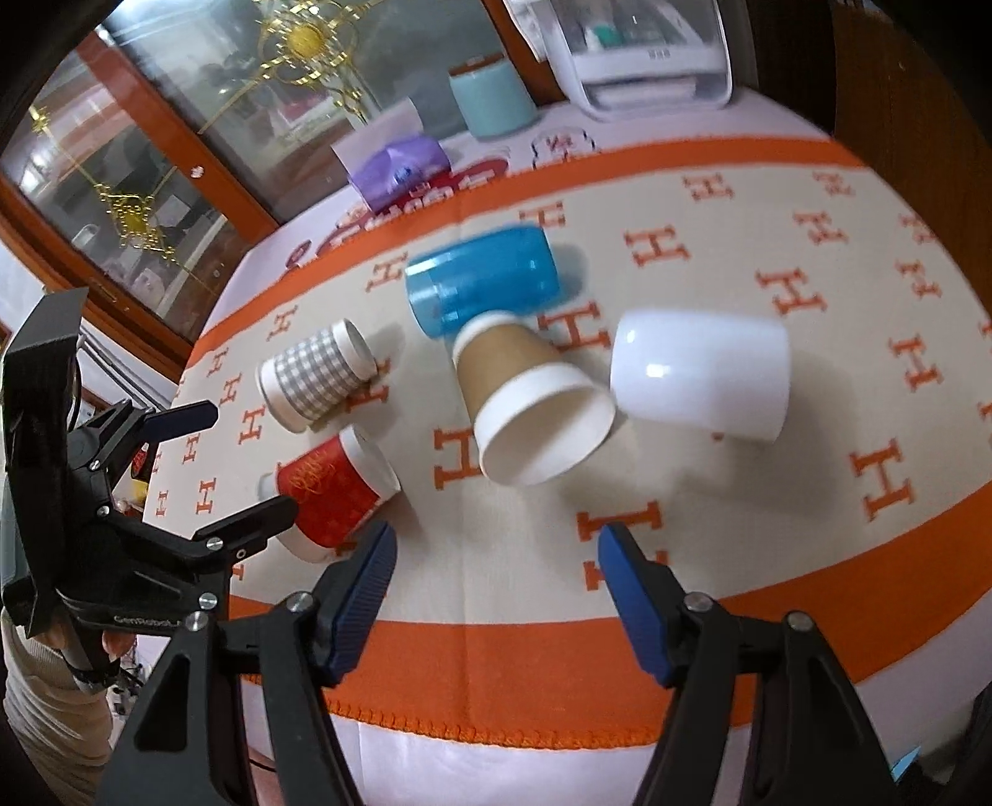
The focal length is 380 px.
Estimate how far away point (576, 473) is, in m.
0.212
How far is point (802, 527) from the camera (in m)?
0.149
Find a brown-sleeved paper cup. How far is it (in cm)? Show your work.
Position in the image: (559, 423)
Edge pixels: (452, 357), (581, 460)
Span in the image = sqrt((581 - 452)^2 + (460 - 357)^2) = 165 px
Actual span ≈ 9.5 cm
Distance from the camera = focal length * actual span / span in the image = 380 * 9.5 / 165 = 21.9 cm
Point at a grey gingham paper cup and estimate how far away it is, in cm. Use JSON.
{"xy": [311, 376], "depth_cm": 26.2}
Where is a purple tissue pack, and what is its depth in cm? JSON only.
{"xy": [418, 158], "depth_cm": 42.4}
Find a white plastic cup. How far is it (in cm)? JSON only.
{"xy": [687, 367], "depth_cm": 16.3}
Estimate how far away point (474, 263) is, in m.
0.240
